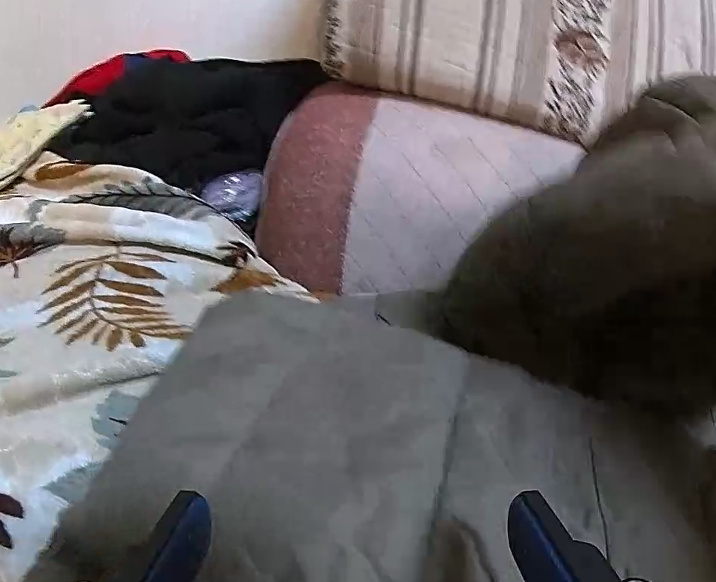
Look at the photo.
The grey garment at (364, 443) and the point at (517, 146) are 0.39 metres apart.
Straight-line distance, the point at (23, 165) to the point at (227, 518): 0.59 metres.
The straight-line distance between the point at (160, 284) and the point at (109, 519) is 0.27 metres.
